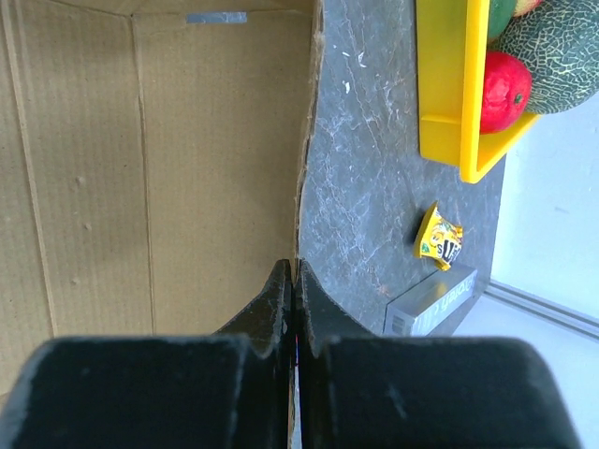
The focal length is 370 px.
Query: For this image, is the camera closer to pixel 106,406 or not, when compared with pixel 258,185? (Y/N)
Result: Y
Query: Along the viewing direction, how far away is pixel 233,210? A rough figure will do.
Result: Approximately 21 cm
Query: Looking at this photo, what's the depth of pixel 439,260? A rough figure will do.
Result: Approximately 45 cm
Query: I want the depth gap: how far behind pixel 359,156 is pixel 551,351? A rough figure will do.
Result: Approximately 31 cm
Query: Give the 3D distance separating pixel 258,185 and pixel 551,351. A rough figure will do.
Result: Approximately 66 cm
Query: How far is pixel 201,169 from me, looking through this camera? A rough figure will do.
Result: Approximately 21 cm
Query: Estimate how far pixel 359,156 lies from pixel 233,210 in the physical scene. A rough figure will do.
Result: Approximately 14 cm
